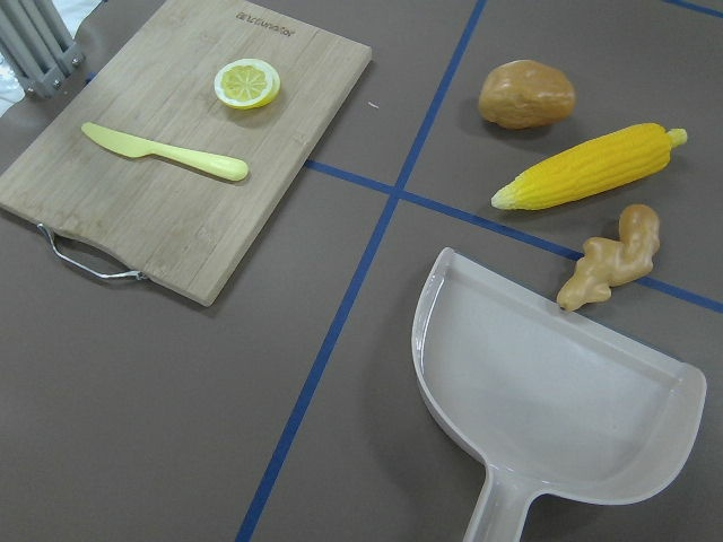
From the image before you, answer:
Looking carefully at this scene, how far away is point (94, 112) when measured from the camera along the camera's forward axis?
51.9 cm

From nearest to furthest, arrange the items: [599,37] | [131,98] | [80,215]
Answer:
[80,215], [131,98], [599,37]

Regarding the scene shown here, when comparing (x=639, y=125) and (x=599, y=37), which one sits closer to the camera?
(x=639, y=125)

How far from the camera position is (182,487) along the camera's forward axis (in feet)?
1.29

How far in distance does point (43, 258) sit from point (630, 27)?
674mm

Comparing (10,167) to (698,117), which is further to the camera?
(698,117)

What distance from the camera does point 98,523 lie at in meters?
0.38

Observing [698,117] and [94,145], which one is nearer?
[94,145]

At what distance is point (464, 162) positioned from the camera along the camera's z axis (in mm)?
525

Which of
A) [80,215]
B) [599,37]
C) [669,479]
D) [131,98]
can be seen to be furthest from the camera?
[599,37]

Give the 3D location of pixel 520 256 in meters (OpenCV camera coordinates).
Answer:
(0.145, -0.016, 0.482)

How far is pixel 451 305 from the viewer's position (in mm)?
458

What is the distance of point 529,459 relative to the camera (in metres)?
0.41

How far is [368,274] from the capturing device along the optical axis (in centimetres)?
47.0

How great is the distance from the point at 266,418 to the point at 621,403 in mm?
287

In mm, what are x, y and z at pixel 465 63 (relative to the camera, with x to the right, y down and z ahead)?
(115, -233, 581)

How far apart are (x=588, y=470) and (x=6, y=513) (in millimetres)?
436

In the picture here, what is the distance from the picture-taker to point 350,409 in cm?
41.9

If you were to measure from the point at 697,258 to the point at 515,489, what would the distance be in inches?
11.79

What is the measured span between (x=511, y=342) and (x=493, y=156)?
19.5cm

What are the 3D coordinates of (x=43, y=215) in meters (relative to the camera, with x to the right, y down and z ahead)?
(-0.286, -0.053, 0.471)

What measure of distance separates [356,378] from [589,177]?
0.28 meters

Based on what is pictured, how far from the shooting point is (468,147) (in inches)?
20.98
